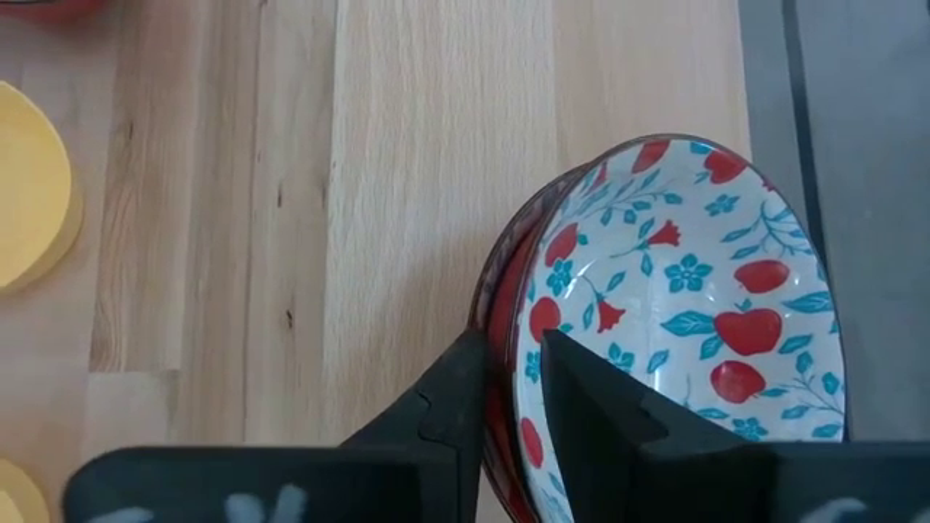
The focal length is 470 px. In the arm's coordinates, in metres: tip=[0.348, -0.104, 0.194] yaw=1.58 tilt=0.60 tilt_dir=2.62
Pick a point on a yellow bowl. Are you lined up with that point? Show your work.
Yellow bowl: at (39, 196)
Spot straight below the gripper: (507, 344)
Gap right in the picture ~ -0.186 m
Gap up in the picture ~ 0.075 m
Picture right, in the arm's axes = (cos(yaw), sin(yaw)) = (cos(1.58), sin(1.58)) = (-0.009, 1.000)
Picture up, in the arm's axes = (-sin(yaw), cos(yaw)) = (-1.000, -0.009)
Move = gap right * picture right + gap up * picture up = -0.186 * (-0.009, 1.000) + 0.075 * (-1.000, -0.009) = (-0.073, -0.187) m
Target = tip + move = (0.348, -0.104) + (-0.073, -0.187) = (0.275, -0.291) m
Distance to move = sqrt((-0.073)**2 + (-0.187)**2) = 0.201 m
Lined up (within 0.02 m)? 0.201 >= 0.02, so no
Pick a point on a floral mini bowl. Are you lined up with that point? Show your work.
Floral mini bowl: at (676, 278)
Spot straight below the gripper: (507, 344)
Gap right in the picture ~ 0.079 m
Gap up in the picture ~ 0.022 m
Picture right, in the arm's axes = (cos(yaw), sin(yaw)) = (cos(1.58), sin(1.58)) = (-0.009, 1.000)
Picture up, in the arm's axes = (-sin(yaw), cos(yaw)) = (-1.000, -0.009)
Move = gap right * picture right + gap up * picture up = 0.079 * (-0.009, 1.000) + 0.022 * (-1.000, -0.009) = (-0.023, 0.079) m
Target = tip + move = (0.348, -0.104) + (-0.023, 0.079) = (0.325, -0.025) m
Distance to move = sqrt((-0.023)**2 + 0.079**2) = 0.082 m
Lined up (within 0.02 m)? 0.082 >= 0.02, so no
